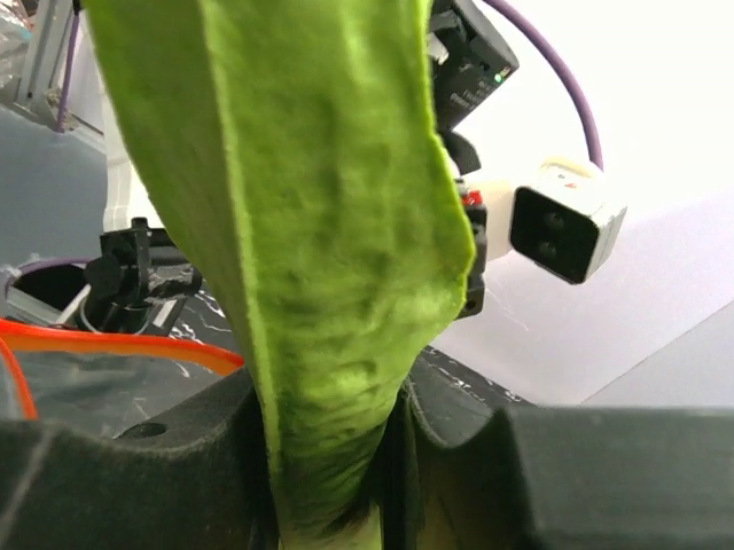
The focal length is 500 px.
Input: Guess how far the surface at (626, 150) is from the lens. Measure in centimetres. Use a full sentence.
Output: From the viewpoint of this photo, the surface at (626, 150) is 67.9 cm away.
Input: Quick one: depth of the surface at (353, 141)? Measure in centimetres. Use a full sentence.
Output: From the viewpoint of this photo, the surface at (353, 141) is 6.2 cm away.
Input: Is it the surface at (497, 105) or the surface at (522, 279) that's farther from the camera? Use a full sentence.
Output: Measured from the camera, the farther of the surface at (497, 105) and the surface at (522, 279) is the surface at (522, 279).
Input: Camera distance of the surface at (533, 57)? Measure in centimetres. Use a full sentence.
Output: From the lens, the surface at (533, 57) is about 62.0 cm away.
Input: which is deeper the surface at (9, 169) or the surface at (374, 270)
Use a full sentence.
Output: Of the surface at (9, 169) and the surface at (374, 270), the one with the larger depth is the surface at (9, 169).
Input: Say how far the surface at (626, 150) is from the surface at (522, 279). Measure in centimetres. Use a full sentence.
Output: The real-world distance between the surface at (626, 150) and the surface at (522, 279) is approximately 24.2 cm.
